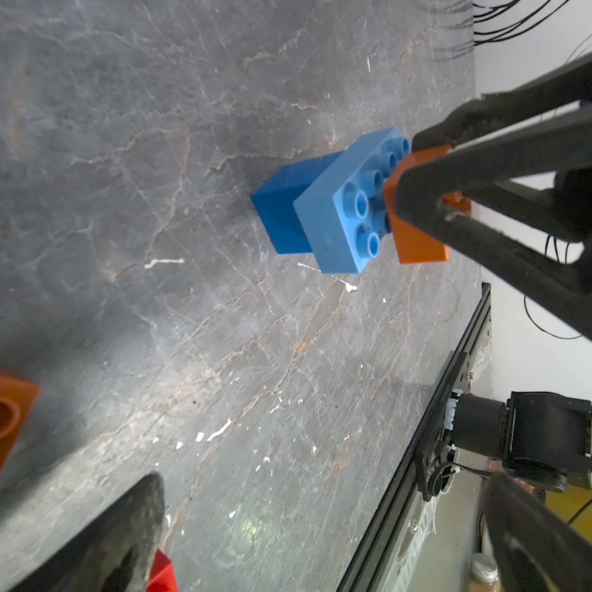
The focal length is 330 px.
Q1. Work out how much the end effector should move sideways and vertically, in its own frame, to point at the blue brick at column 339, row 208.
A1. Move the gripper 1 cm right and 6 cm up.

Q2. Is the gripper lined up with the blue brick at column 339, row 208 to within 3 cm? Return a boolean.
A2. false

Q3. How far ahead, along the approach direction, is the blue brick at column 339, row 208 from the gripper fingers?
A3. 6 cm ahead.

